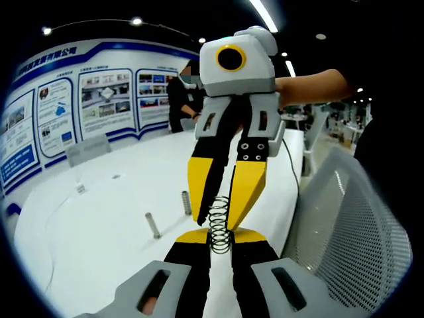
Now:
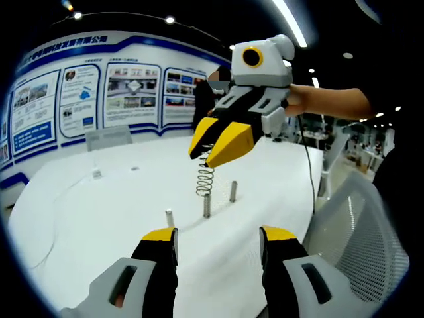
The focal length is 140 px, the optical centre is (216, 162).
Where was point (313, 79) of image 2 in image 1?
[287, 62]
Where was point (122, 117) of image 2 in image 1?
[100, 126]
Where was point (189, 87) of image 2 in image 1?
[162, 86]
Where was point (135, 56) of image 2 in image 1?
[105, 63]
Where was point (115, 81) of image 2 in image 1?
[88, 91]
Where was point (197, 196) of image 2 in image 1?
[177, 193]
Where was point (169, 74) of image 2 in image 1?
[140, 76]
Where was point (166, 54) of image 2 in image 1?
[136, 56]
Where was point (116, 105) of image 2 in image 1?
[92, 115]
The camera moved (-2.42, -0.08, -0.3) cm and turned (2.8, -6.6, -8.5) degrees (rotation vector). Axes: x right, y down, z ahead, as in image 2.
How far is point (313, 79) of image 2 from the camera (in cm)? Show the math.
In image 1: (287, 62)
Lens distortion: too large to triangulate
Depth ≈ 321.2 cm
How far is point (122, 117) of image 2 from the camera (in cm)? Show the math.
In image 1: (100, 126)
Lens distortion: too large to triangulate
Depth ≈ 169.4 cm
